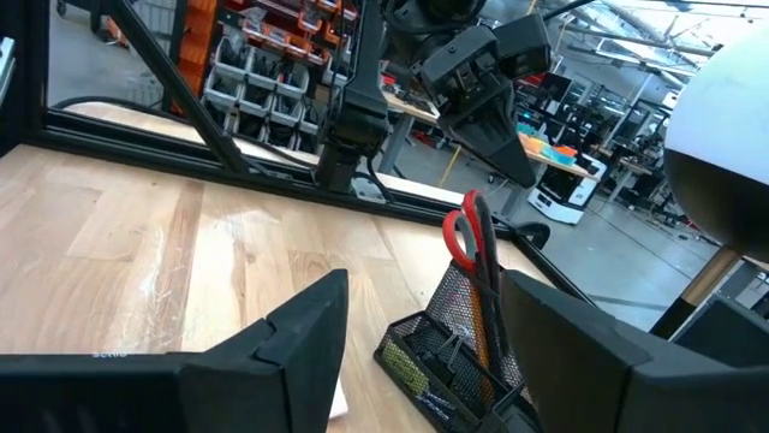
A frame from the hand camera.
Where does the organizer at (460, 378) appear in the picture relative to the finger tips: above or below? The organizer at (460, 378) appears below the finger tips in the picture.
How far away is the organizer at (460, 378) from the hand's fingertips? The separation between the fingertips and the organizer at (460, 378) measures 263mm.
